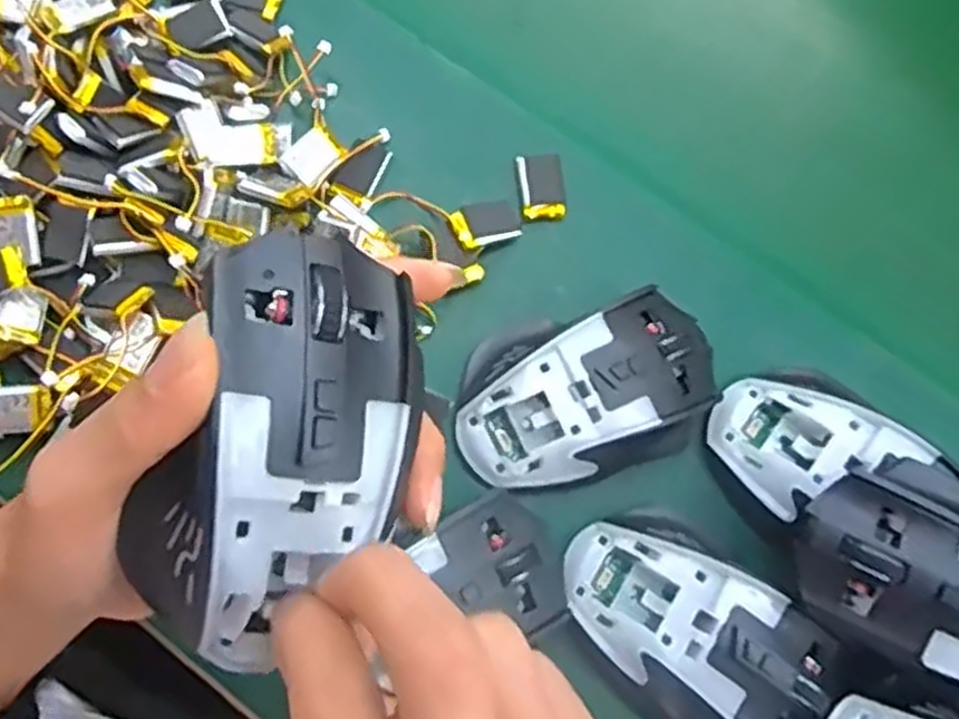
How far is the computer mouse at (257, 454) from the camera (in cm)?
21.8
